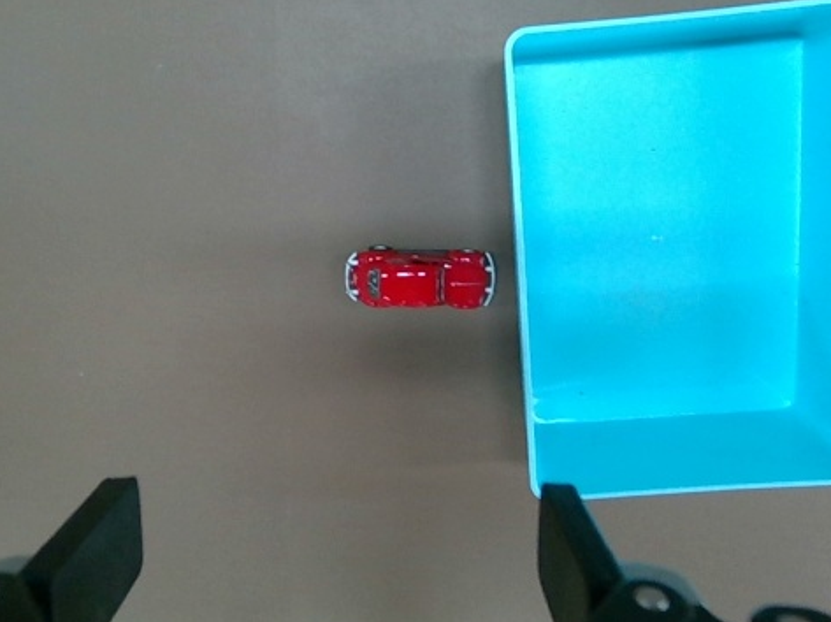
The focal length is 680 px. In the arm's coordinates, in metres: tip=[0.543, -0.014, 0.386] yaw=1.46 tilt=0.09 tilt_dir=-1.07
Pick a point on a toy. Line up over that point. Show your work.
Toy: at (420, 278)
Spot straight below the gripper: (405, 249)
Error right in the image ≈ 0.012 m
Error up in the image ≈ -0.018 m
Image right, in the arm's axes = (cos(yaw), sin(yaw)) = (cos(1.46), sin(1.46)) = (0.111, 0.994)
Image up, in the arm's axes = (-sin(yaw), cos(yaw)) = (-0.994, 0.111)
Move = error right × image right + error up × image up = 0.012 × (0.111, 0.994) + (-0.018) × (-0.994, 0.111) = (0.019, 0.010) m
Target = tip + move = (0.543, -0.014) + (0.019, 0.010) = (0.562, -0.004) m
Distance to move = √(0.019² + 0.010²) = 0.021 m
Already lined up (within 0.02 m)? 0.021 ≥ 0.02, so no
